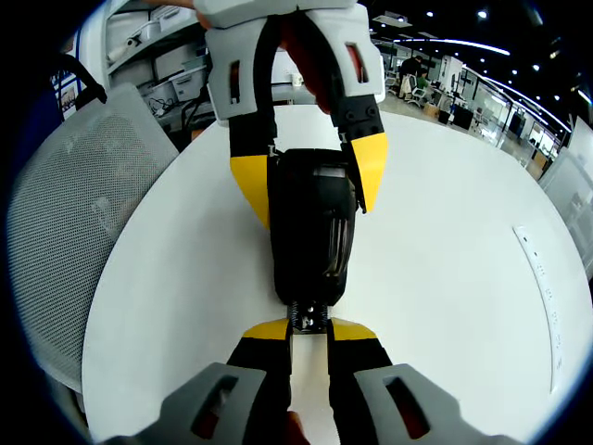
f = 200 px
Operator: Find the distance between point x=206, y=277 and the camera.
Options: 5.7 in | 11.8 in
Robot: 5.7 in
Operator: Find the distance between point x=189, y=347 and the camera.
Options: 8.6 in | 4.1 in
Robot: 4.1 in
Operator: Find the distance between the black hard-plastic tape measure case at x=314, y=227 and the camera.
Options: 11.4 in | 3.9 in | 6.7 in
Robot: 3.9 in
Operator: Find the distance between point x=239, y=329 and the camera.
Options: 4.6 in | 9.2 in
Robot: 4.6 in
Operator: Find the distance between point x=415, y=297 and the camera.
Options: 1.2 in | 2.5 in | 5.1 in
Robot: 5.1 in
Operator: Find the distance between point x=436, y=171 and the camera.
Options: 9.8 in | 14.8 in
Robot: 9.8 in
